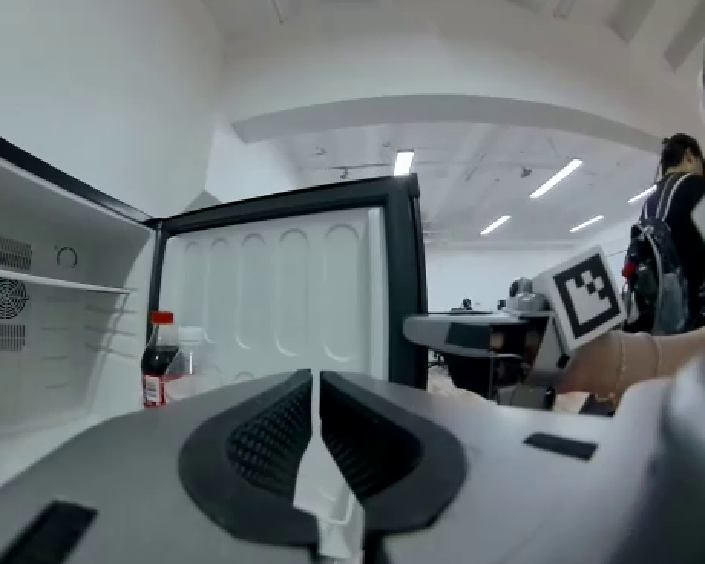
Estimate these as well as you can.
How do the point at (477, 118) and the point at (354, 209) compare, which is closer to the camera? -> point at (354, 209)
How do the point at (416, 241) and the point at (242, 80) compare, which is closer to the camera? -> point at (416, 241)
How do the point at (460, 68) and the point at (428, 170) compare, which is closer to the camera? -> point at (460, 68)
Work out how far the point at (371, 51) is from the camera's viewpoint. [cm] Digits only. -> 103.7
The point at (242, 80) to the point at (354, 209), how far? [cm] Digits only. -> 169.8
